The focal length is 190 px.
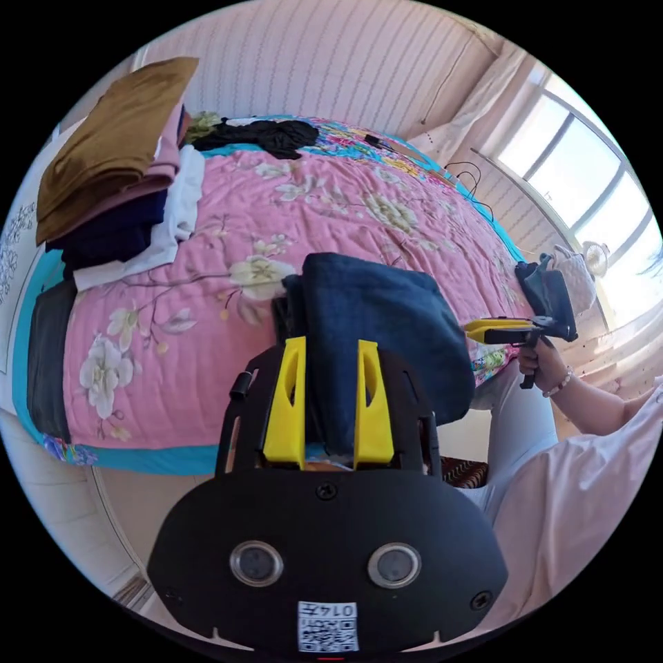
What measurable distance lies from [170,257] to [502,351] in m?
0.76

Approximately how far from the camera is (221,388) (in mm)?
216

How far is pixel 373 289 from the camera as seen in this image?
9.38 inches

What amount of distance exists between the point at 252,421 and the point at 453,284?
48.2 centimetres

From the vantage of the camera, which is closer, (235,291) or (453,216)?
(235,291)

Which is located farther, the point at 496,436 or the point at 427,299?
the point at 496,436

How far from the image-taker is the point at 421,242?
0.42 m

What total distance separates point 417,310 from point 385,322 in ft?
0.18

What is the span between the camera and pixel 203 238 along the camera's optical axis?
27.4 cm

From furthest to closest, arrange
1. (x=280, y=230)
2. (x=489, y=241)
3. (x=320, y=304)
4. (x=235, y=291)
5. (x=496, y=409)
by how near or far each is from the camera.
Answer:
(x=489, y=241) → (x=496, y=409) → (x=280, y=230) → (x=235, y=291) → (x=320, y=304)

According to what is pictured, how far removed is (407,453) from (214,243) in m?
0.37

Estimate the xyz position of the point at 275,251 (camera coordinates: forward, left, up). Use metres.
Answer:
(0.298, 0.099, 0.146)

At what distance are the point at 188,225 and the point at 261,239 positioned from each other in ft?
0.50

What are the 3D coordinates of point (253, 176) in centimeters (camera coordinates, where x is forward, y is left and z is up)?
(38.8, 21.8, 43.4)

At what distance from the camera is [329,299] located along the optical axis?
0.700 ft

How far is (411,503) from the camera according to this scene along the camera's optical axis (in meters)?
0.04

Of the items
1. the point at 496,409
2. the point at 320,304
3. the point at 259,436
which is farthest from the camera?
the point at 496,409

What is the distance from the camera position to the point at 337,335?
0.668 ft

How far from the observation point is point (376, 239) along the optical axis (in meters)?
0.39

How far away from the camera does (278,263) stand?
0.29 m

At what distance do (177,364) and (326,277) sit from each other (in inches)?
8.75

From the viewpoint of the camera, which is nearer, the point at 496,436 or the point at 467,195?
the point at 496,436

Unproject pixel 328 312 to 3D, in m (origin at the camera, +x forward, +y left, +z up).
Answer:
(0.209, 0.007, 0.028)
